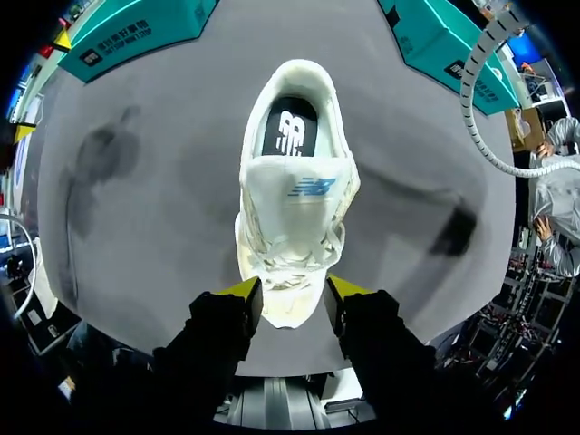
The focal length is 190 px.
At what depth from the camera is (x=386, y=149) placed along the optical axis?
0.848 feet

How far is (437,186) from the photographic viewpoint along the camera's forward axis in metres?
0.27

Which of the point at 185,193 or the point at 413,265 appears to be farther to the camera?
the point at 413,265

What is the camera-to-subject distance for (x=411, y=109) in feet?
0.86

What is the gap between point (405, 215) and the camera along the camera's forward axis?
0.878 ft

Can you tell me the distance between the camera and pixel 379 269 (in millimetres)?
266

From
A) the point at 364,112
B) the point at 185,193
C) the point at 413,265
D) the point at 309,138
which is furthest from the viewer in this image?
the point at 413,265

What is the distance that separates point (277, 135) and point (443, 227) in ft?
1.09

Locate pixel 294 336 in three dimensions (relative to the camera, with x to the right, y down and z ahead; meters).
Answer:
(0.000, 0.202, 0.255)

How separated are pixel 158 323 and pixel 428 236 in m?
0.50

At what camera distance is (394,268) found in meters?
0.27

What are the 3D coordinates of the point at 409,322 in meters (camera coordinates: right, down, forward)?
(0.229, 0.226, 0.283)

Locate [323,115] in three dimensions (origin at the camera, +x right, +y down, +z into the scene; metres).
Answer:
(0.030, -0.094, 0.177)

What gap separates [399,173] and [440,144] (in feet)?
0.45

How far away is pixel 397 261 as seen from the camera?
0.885 ft

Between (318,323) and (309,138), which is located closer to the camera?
(309,138)

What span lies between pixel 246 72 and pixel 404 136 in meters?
0.27

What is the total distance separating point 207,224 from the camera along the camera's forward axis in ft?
0.77

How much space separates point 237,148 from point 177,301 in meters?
0.25

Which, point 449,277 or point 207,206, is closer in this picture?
point 207,206

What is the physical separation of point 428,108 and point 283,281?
0.39m

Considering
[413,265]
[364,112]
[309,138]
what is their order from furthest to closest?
1. [413,265]
2. [364,112]
3. [309,138]

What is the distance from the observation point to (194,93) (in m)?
0.22
